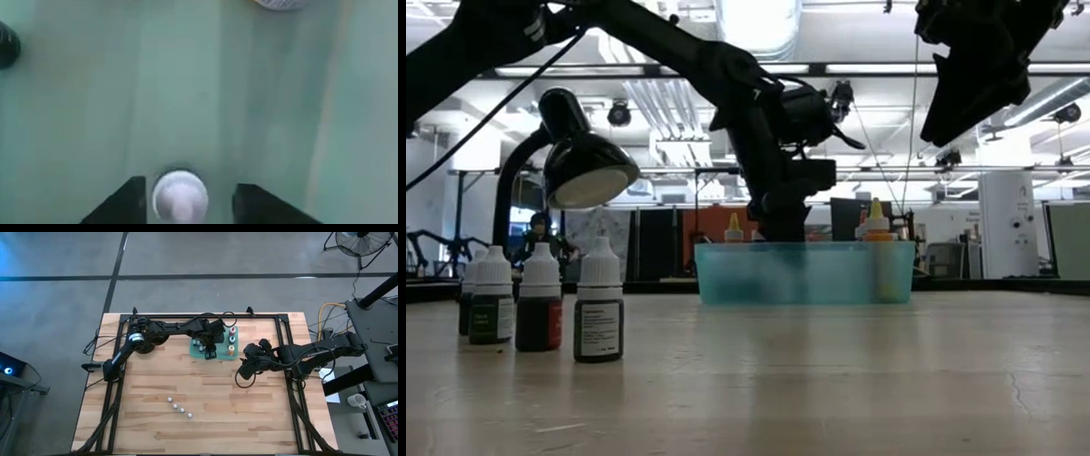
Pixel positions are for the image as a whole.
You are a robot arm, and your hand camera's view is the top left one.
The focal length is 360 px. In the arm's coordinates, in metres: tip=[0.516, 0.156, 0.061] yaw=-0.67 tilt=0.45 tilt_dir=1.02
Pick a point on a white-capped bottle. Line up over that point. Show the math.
White-capped bottle: at (181, 196)
Going straight down, the gripper lands at: (194, 194)
Error right in the picture: about -0.004 m
Error up in the picture: about 0.000 m
Picture right, in the arm's axes = (cos(yaw), sin(yaw)) = (cos(-0.67), sin(-0.67)) = (0.784, -0.621)
Picture up, in the arm's axes = (-sin(yaw), cos(yaw)) = (0.621, 0.784)
Move = error right * picture right + error up * picture up = -0.004 * (0.784, -0.621) + 0.000 * (0.621, 0.784) = (-0.003, 0.002) m
Target = tip + move = (0.516, 0.156) + (-0.003, 0.002) = (0.513, 0.158) m
Length of the move = sqrt((-0.003)^2 + 0.002^2) = 0.004 m
Lined up before moving (within 0.02 m)? 0.004 < 0.02, so yes
